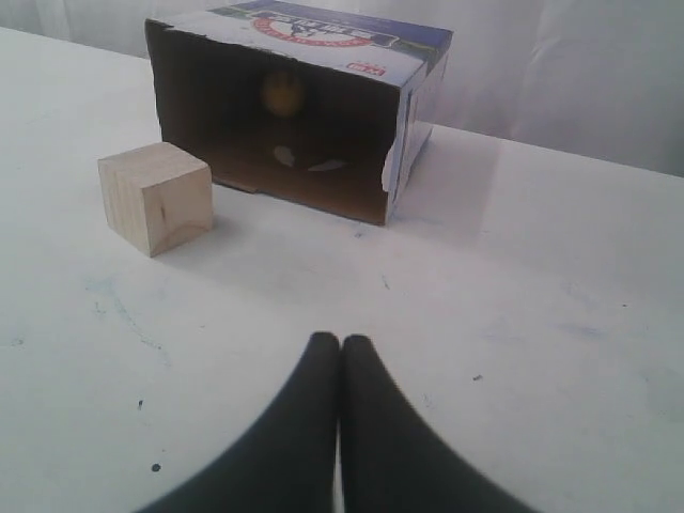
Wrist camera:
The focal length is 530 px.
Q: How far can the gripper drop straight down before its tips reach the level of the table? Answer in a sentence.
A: The drop is 165mm.
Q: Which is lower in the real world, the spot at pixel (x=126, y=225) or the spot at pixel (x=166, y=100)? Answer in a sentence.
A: The spot at pixel (x=126, y=225) is lower.
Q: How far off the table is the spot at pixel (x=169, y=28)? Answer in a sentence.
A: Its height is 138mm.
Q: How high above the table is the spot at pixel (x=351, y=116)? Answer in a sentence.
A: It's 18mm up.
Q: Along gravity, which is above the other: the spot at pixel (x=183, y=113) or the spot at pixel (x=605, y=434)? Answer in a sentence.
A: It's the spot at pixel (x=183, y=113).
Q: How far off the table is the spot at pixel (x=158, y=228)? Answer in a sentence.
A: Its height is 25mm.
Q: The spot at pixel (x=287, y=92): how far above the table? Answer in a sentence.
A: Its height is 49mm.
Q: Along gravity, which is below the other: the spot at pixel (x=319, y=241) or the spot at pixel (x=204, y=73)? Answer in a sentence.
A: It's the spot at pixel (x=319, y=241).
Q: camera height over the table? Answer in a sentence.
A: The camera is at 258mm.
